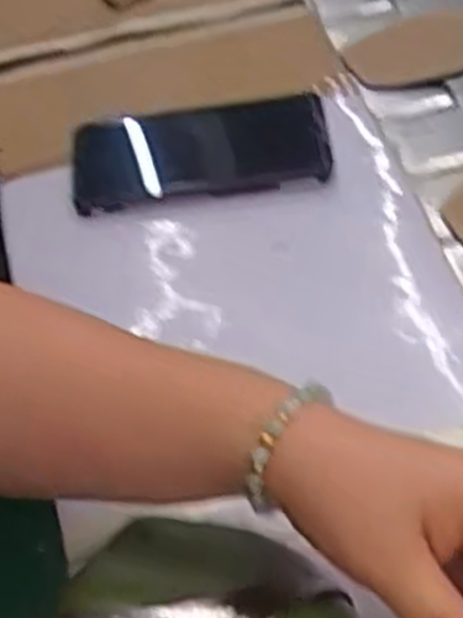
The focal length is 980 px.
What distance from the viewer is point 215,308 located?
2.040 feet

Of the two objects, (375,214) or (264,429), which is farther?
(375,214)

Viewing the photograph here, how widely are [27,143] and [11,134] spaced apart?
1.8 centimetres

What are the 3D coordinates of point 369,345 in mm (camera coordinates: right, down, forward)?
(84, 22, 594)

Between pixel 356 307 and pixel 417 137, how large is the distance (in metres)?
0.19

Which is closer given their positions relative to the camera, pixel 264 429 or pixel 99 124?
pixel 264 429

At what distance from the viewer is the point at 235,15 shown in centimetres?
73.8

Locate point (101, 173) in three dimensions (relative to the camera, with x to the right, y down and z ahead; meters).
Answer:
(-0.083, -0.085, 0.641)

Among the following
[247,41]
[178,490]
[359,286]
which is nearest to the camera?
[178,490]

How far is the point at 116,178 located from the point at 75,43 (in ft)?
0.49

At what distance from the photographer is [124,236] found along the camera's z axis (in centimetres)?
62.6

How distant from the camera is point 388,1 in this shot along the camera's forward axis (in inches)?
33.09

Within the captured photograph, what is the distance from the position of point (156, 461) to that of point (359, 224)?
0.25m

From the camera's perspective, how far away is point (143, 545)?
44.2 cm

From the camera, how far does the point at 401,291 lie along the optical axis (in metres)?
0.59

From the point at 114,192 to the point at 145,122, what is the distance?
55mm

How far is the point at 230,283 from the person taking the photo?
2.031 feet

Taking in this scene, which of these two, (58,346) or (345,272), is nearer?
(58,346)

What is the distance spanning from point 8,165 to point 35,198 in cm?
3.7

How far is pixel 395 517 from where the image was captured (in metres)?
0.35

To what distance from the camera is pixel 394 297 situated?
1.925 feet

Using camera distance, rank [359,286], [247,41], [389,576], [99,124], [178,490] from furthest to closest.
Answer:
[247,41]
[99,124]
[359,286]
[178,490]
[389,576]

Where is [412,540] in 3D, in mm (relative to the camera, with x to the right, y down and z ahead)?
(67, 85, 352)
